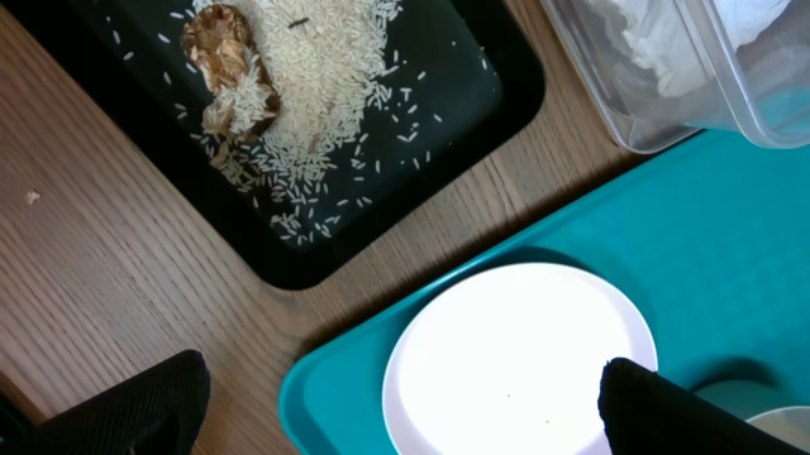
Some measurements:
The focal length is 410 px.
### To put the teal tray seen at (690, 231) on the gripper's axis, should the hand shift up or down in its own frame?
Down

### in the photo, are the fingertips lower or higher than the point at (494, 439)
Higher

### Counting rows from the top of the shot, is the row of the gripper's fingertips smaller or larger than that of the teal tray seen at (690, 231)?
Larger

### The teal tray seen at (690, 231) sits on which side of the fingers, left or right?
Right

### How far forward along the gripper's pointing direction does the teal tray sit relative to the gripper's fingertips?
About 17.5 centimetres

